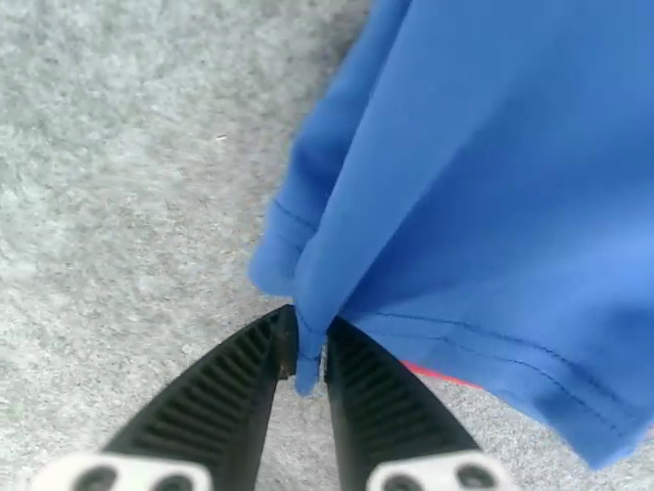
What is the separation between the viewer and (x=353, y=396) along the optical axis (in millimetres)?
98

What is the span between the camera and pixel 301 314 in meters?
0.131

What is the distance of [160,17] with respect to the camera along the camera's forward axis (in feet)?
0.464

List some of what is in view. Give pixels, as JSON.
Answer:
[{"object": "blue shirt", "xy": [480, 184]}]

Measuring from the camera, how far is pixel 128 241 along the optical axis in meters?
0.178

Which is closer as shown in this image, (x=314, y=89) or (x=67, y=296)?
(x=314, y=89)

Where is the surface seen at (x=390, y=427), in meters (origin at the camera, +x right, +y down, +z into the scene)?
(0.010, 0.035, 0.089)

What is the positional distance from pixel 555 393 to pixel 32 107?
0.205m

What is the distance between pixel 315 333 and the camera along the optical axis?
0.431ft

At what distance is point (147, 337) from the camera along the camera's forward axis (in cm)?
20.0

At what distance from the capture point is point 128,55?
0.147m

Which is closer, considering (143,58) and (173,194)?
(143,58)

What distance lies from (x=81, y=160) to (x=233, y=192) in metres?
0.054

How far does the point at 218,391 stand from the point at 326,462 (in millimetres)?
141

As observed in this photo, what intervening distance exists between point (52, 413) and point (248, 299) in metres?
0.125

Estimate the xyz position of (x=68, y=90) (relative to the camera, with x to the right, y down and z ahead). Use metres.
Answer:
(-0.089, -0.051, 0.153)

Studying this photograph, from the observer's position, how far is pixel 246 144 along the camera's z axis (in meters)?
0.158

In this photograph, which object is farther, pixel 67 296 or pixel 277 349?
pixel 67 296
